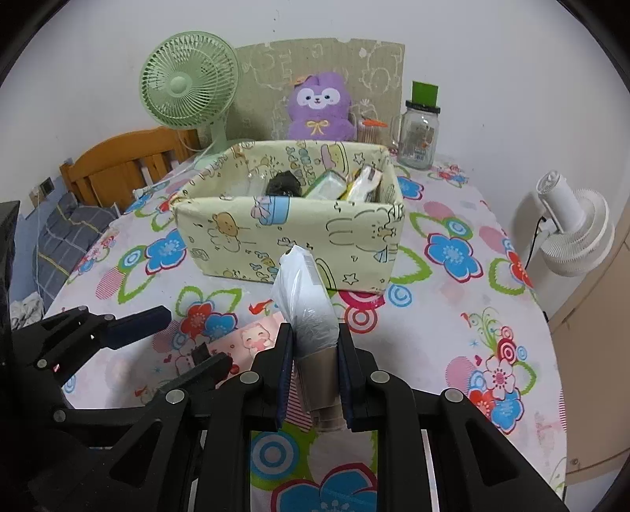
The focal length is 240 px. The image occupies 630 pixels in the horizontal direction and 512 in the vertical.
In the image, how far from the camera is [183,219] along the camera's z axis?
18.4 centimetres

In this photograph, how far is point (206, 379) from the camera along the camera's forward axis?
11.0 cm

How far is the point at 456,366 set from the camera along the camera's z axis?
16.9 centimetres

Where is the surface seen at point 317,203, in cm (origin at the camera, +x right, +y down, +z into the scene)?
(0.3, -4.5, 16.2)

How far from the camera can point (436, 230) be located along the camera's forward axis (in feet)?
0.965

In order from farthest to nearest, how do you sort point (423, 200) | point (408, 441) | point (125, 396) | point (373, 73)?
point (373, 73) → point (423, 200) → point (125, 396) → point (408, 441)

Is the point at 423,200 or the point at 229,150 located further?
the point at 423,200

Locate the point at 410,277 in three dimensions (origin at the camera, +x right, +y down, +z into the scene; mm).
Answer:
(102, 8, 239)

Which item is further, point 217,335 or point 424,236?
point 424,236

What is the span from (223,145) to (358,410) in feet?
1.913

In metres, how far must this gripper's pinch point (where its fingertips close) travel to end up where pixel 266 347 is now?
0.071

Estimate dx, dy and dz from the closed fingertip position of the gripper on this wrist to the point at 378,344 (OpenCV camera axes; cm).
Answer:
(5.4, 2.6, 6.1)

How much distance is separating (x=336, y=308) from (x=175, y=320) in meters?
0.160

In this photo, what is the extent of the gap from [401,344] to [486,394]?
0.308ft

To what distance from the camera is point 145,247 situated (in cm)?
29.6

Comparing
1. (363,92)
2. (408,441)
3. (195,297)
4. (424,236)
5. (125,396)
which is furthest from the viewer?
(363,92)

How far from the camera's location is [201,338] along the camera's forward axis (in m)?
0.198

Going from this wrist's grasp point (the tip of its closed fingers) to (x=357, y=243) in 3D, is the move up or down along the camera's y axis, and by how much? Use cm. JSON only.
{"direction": "up", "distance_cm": 5.6}

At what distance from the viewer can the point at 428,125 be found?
365mm

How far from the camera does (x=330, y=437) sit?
141mm

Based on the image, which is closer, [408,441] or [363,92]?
[408,441]

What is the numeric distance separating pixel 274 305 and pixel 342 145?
0.199 metres

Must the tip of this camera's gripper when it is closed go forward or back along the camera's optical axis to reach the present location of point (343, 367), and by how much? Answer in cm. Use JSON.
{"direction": "back", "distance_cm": 4.2}

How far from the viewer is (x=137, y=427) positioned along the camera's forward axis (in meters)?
0.046

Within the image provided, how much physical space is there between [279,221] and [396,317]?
13.1cm

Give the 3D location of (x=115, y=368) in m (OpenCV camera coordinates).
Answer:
(-0.199, 0.099, 0.169)

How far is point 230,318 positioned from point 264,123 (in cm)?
54.6
